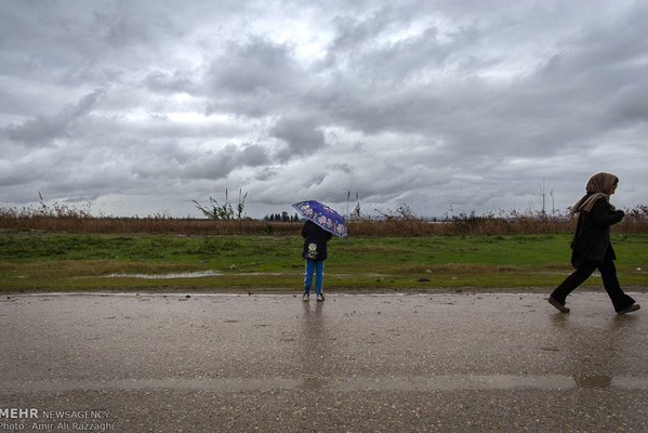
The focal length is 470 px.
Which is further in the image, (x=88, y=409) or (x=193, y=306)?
(x=193, y=306)

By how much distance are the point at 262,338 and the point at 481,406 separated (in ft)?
10.9

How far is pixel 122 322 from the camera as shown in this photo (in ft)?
25.3

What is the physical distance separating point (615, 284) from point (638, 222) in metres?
33.7

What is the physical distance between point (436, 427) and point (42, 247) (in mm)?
23168

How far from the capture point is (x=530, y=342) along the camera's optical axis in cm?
630

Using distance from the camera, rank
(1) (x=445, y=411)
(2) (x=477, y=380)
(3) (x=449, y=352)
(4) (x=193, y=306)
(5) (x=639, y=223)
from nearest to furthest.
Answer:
(1) (x=445, y=411) → (2) (x=477, y=380) → (3) (x=449, y=352) → (4) (x=193, y=306) → (5) (x=639, y=223)

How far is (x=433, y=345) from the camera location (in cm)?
615

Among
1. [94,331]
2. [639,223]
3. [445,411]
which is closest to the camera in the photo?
[445,411]

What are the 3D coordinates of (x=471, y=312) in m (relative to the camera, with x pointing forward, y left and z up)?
(8.55, -2.68, -1.75)

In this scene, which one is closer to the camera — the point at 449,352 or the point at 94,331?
the point at 449,352

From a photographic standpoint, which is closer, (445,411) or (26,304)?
(445,411)

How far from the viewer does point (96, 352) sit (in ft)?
19.2

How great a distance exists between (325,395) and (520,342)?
3235 mm

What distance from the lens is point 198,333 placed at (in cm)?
686

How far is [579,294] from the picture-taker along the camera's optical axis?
1083cm

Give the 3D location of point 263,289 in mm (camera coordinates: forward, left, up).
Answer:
(12189, 1576, -1904)

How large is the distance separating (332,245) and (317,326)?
57.0 ft

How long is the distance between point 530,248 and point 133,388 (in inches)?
923

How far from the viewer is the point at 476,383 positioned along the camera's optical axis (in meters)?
4.72

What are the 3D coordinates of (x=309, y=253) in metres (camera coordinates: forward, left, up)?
(10.42, 0.31, -0.83)

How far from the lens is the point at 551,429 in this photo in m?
3.75

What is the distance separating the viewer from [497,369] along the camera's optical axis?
5154 millimetres
